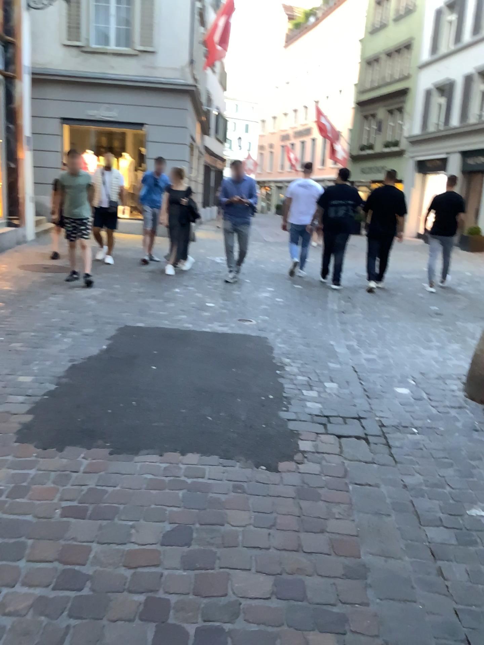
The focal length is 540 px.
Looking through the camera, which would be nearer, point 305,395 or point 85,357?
point 305,395

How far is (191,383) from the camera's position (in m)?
3.48

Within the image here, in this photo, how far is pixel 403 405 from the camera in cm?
336

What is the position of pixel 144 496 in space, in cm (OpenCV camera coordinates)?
(-39, 73, 218)

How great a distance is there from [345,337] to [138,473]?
2.90m

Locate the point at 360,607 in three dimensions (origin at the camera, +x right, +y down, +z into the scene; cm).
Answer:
(38, 92, 170)

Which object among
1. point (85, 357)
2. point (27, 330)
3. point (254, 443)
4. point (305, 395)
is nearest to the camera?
point (254, 443)

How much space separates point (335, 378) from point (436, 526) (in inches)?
66.8

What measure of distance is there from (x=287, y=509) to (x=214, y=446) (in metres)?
0.60

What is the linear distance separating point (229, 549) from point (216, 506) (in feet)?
0.87

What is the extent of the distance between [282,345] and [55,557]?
2.91 metres

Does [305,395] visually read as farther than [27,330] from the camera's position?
No

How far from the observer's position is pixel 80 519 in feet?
6.59

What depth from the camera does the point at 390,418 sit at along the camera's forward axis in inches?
125

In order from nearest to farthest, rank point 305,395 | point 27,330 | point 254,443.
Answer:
point 254,443 < point 305,395 < point 27,330

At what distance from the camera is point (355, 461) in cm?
263

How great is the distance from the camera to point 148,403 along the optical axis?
310cm

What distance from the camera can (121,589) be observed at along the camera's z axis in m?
1.68

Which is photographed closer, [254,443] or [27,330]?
[254,443]

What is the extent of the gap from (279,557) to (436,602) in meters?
0.52

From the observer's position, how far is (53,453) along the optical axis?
2477 millimetres

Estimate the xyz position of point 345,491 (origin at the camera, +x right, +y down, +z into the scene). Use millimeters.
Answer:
(456, 769, 2355)

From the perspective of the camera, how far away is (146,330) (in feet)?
15.1
